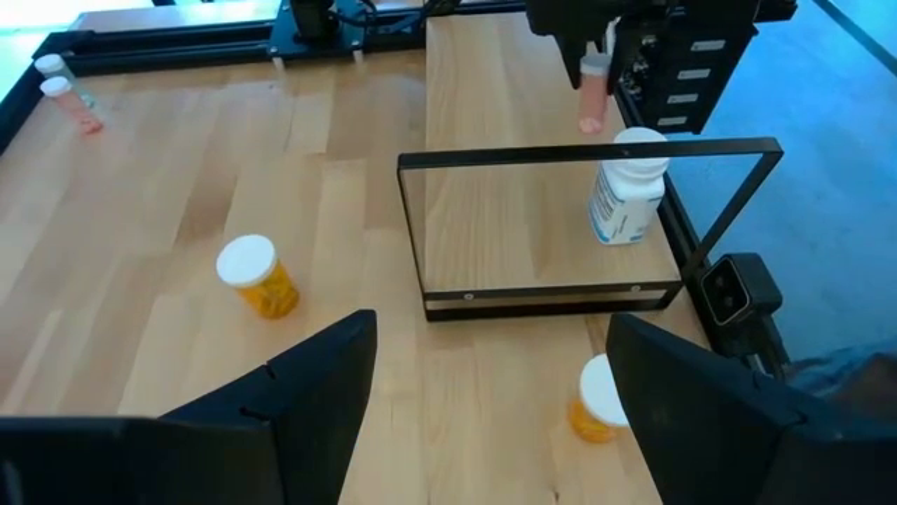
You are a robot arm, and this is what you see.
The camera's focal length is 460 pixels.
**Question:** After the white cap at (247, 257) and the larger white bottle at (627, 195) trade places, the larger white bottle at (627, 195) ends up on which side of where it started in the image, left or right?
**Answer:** Left.

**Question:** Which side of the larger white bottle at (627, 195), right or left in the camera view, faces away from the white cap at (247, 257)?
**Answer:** Right.

